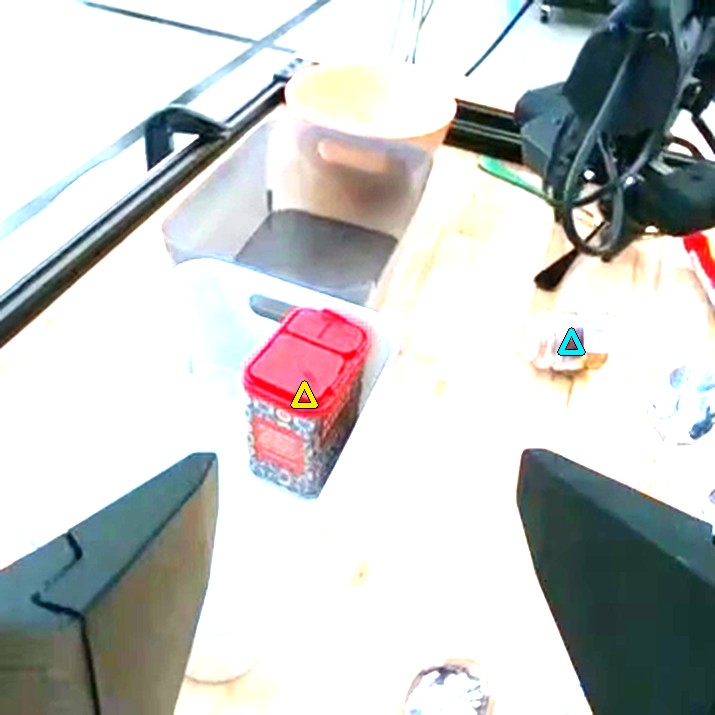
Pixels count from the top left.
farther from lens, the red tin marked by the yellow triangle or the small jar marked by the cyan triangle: The small jar
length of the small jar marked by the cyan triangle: 6.2 centimeters
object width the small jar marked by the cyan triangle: 4.1 centimeters
